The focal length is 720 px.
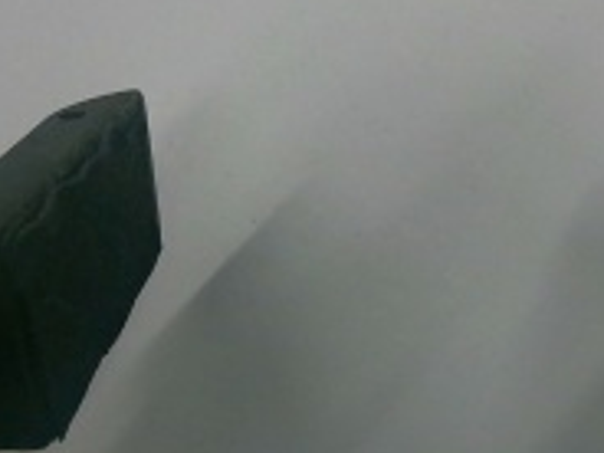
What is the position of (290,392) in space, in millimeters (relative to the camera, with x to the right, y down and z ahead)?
(-1, 23, 104)

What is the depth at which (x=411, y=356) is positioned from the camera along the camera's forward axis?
0.338 feet

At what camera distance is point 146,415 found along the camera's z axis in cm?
10.6

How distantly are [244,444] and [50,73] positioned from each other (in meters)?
0.076

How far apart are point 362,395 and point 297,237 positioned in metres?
0.026

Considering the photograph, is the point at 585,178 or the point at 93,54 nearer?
the point at 585,178

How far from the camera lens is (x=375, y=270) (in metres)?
0.109

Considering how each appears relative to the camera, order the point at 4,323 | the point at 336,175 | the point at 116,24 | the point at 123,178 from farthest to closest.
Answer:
the point at 116,24
the point at 336,175
the point at 123,178
the point at 4,323

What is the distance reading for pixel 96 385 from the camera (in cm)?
10.9

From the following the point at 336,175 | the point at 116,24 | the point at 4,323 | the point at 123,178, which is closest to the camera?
the point at 4,323

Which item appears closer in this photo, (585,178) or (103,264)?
(103,264)

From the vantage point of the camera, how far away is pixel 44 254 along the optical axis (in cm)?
7.6

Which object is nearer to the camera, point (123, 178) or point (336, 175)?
point (123, 178)

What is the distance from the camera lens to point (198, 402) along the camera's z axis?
0.347 ft

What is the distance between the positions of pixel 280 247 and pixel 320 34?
4.2cm

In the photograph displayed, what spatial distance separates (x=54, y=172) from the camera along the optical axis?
8.0cm

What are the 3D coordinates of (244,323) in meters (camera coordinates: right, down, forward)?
(-0.008, 0.014, 0.109)

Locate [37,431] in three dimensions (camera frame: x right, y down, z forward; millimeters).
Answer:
(-27, 21, 77)

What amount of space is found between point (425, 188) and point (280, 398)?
3.9 cm

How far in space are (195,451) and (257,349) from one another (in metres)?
0.016

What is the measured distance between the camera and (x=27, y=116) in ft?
0.429

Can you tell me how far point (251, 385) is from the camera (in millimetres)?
105
